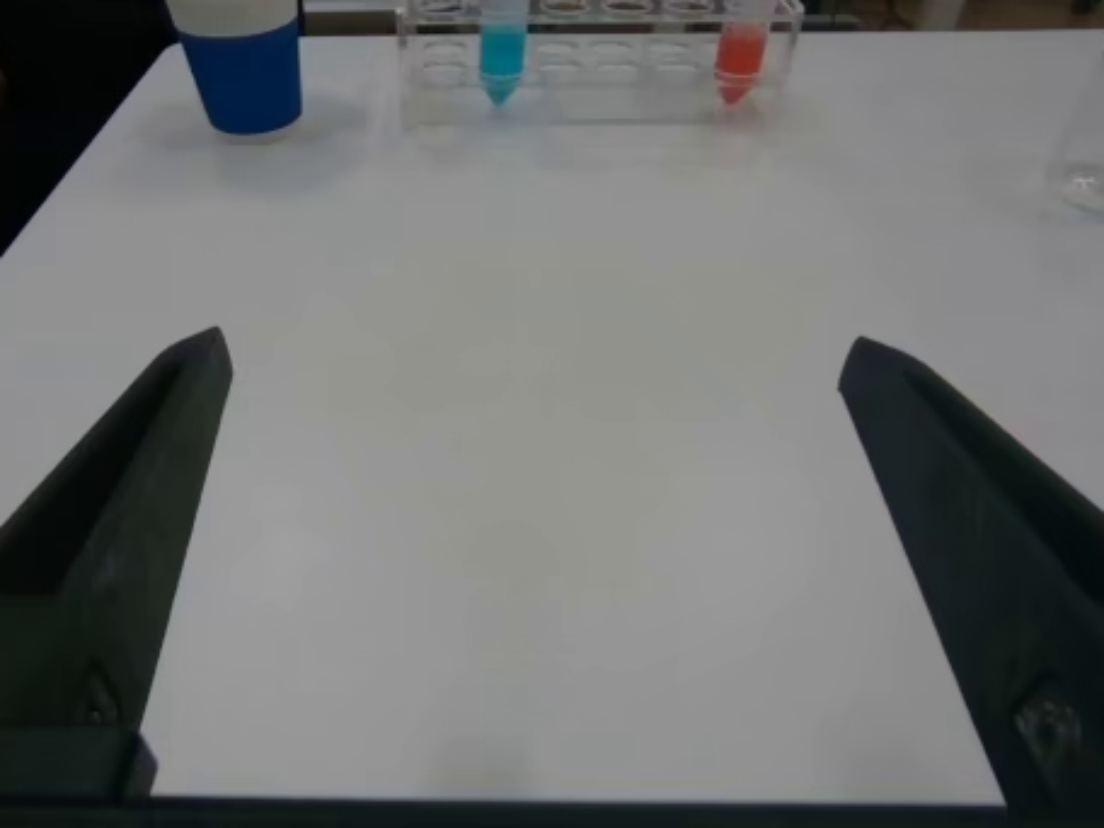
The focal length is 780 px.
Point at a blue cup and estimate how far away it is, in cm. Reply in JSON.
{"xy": [243, 73], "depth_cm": 45.1}
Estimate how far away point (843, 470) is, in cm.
29.6
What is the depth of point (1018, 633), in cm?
8.7
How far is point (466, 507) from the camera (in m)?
0.286
